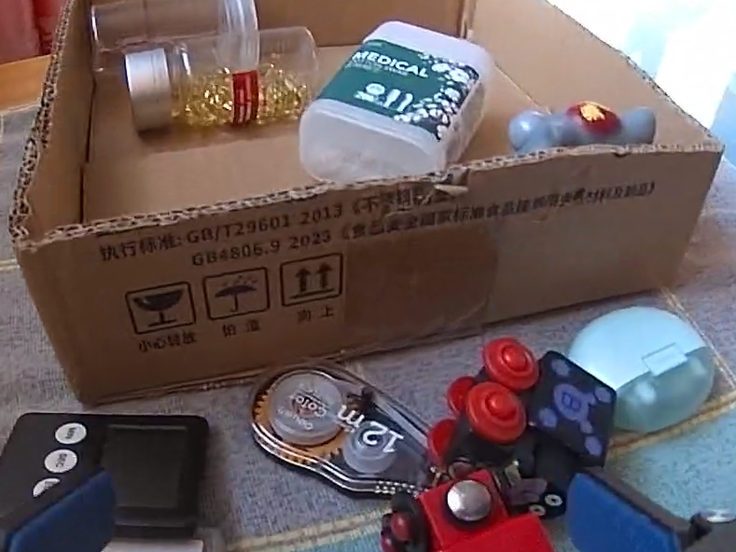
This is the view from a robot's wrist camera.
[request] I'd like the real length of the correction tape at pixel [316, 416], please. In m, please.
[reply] About 0.06 m
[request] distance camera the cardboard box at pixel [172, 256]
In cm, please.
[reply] About 20 cm
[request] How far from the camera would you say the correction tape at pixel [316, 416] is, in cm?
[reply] About 23 cm
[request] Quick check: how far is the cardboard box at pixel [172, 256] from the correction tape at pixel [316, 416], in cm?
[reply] About 7 cm
